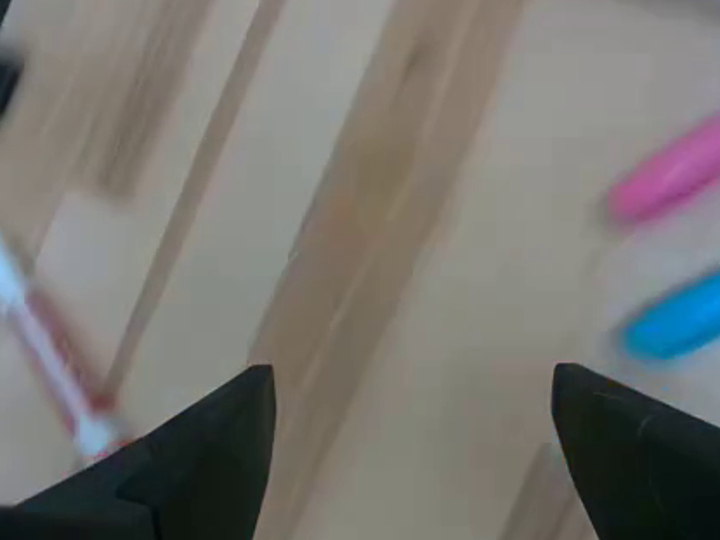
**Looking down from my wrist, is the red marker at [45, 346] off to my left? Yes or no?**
Yes

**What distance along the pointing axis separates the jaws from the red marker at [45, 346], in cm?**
Approx. 7.4 centimetres.

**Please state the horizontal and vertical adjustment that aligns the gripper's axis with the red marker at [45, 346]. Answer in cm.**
Left: 11.7 centimetres, down: 3.1 centimetres.

